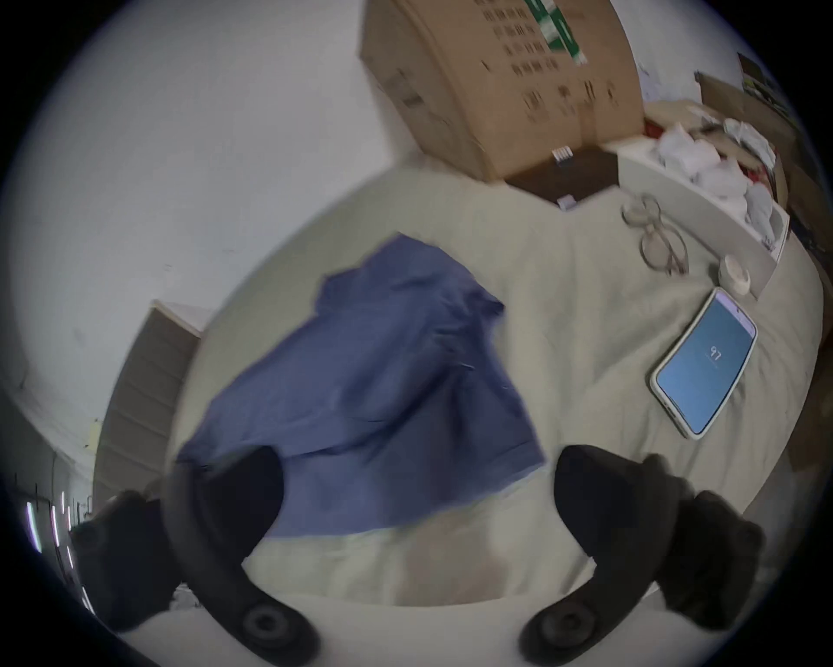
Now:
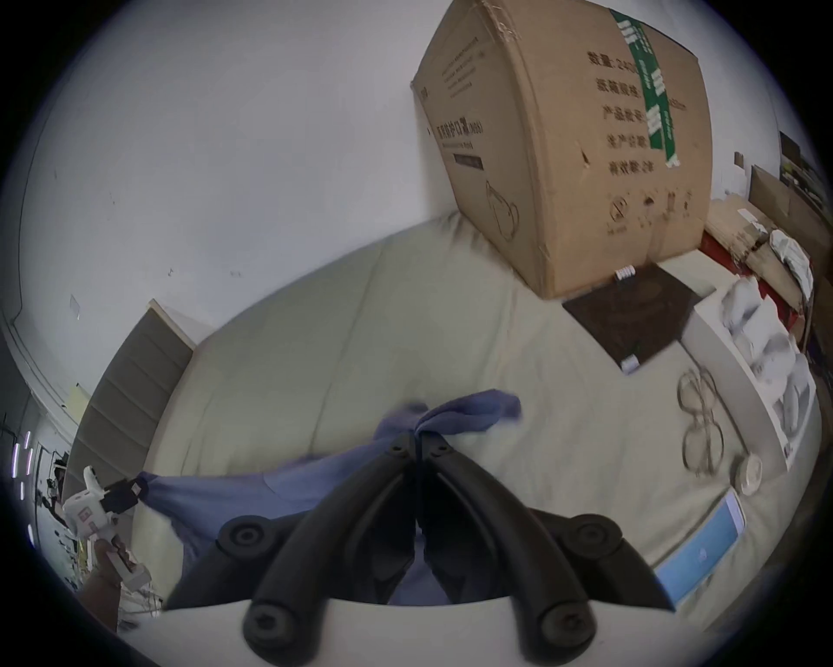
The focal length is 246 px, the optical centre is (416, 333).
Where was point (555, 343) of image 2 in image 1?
[499, 205]
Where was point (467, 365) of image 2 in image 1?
[427, 237]
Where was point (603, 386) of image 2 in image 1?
[544, 221]
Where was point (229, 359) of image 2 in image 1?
[234, 321]
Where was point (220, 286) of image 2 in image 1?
[216, 267]
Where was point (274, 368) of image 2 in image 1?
[274, 303]
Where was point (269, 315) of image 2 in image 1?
[265, 275]
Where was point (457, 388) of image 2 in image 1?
hidden
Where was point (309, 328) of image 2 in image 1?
[300, 266]
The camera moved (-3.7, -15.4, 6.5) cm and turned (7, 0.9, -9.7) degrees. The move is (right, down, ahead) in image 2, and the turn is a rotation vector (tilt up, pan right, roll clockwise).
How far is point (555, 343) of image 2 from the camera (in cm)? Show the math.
Match in image 1: (499, 205)
Lens distortion: too large to triangulate
Estimated depth ≈ 31.6 cm
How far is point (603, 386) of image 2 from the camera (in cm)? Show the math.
Match in image 1: (544, 221)
Lens distortion: too large to triangulate
Estimated depth ≈ 24.5 cm
